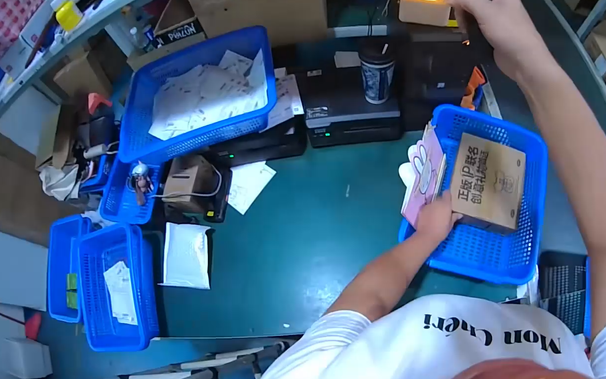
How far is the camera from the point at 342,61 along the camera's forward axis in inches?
37.83

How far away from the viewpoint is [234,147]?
0.848 m

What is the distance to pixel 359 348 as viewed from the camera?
0.244 meters

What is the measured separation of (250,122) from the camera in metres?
0.755

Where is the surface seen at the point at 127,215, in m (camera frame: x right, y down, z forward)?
(-0.539, 0.059, 0.817)

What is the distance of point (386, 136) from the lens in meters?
0.822

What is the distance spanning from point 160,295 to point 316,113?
2.215ft

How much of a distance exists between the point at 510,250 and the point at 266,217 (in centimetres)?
63.7

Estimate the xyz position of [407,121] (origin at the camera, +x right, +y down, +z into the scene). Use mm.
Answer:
(274, -189, 783)

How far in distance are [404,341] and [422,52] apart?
571 mm

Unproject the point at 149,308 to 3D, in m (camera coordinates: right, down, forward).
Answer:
(-0.442, 0.305, 0.730)

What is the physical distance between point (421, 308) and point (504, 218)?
478mm

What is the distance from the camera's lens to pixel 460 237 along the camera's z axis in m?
0.681

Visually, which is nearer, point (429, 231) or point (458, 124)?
point (429, 231)

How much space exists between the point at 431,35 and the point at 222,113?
1.724 ft

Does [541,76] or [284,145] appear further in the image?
[284,145]

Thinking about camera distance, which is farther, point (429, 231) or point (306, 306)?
point (306, 306)

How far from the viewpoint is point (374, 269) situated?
1.645ft

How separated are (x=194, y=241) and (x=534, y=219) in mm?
887

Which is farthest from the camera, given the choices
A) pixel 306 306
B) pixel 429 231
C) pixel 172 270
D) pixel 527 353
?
pixel 172 270

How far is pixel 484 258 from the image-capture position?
2.132 feet

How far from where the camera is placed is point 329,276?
75.6cm

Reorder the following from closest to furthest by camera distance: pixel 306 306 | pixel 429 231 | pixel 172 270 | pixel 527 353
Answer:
pixel 527 353
pixel 429 231
pixel 306 306
pixel 172 270
